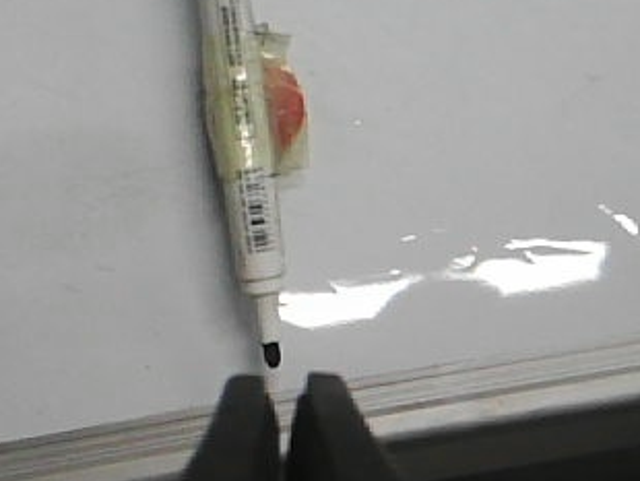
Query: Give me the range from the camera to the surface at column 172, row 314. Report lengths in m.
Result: 0.303
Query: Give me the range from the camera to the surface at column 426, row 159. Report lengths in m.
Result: 0.311
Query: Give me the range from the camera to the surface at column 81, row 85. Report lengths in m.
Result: 0.300
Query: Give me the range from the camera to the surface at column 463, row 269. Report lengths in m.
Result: 0.313
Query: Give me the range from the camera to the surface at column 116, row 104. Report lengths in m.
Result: 0.301
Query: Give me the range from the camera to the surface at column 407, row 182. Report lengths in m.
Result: 0.311
